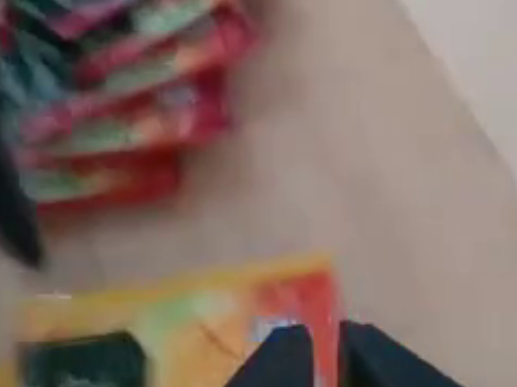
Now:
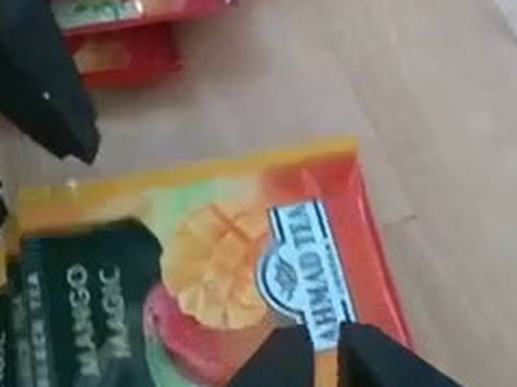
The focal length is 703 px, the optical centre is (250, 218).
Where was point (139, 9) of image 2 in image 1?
[144, 136]
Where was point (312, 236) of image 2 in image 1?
hidden
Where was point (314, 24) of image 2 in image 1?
[308, 143]
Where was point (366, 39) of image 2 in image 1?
[356, 157]
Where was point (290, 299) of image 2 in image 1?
out of view
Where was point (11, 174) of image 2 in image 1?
[29, 289]
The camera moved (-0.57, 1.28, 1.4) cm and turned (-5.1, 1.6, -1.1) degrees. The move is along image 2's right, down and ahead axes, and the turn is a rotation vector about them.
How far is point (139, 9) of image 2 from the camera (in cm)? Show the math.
In image 1: (144, 136)
Lens distortion: small
Without the rotation = (144, 136) rotated by (5.1, -1.6, 1.1) degrees = (124, 69)
Shift in y = 69 - 9 = 60 px
Pixels from centre = 69 - 218 = -149 px
Depth = (focal length × move down - pixels from centre × move ahead) / shift = (703 × 1.28 - (-149) × 1.4) / 60 = (899.84 - (-208.6)) / 60 = 1108.44 / 60 = 18.5 cm
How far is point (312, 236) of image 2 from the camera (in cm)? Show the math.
In image 1: hidden, so can't triangulate
Depth by eye ≈ 15.1 cm
